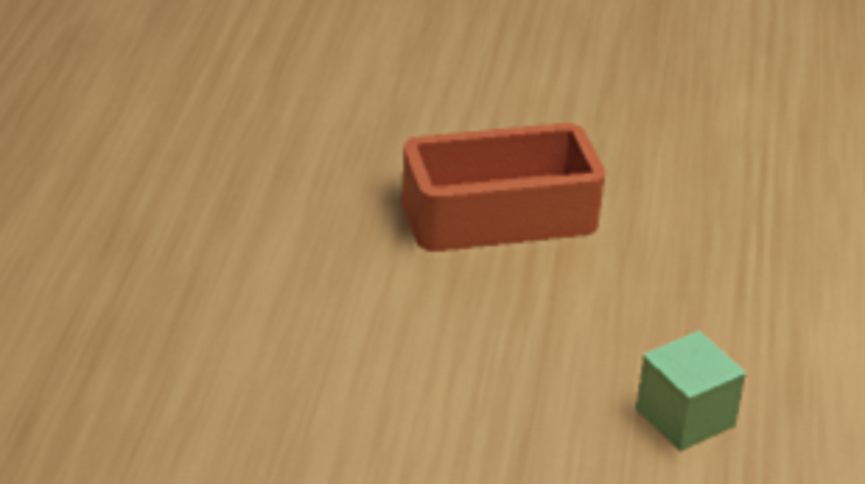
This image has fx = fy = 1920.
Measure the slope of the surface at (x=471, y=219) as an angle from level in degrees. 90
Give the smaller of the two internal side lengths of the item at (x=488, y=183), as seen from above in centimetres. 3.3
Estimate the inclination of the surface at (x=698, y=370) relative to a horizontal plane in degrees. 0
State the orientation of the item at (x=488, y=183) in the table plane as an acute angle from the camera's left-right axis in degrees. 14
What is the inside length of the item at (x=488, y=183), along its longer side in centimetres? 7.1
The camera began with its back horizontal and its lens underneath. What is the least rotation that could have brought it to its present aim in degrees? 52
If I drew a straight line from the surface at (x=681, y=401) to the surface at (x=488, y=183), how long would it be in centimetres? 17.1
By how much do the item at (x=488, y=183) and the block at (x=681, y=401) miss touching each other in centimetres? 9.9
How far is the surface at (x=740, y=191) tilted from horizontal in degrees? 0
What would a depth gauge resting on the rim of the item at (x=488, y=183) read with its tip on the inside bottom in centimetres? 2.4
